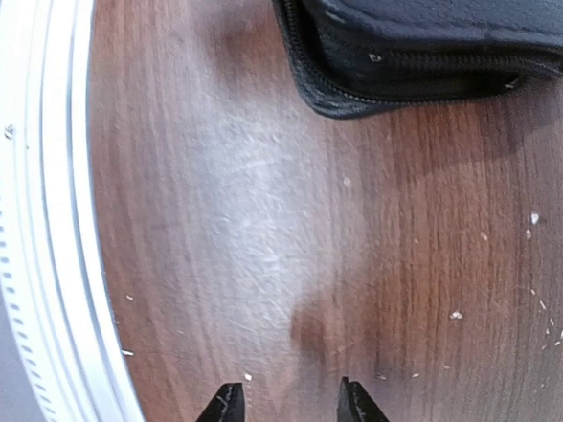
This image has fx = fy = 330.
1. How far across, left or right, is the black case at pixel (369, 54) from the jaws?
0.7in right
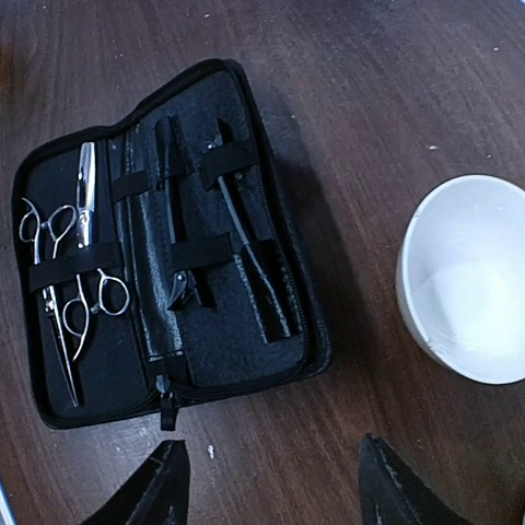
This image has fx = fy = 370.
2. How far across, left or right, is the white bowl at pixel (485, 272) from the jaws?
5.8in right
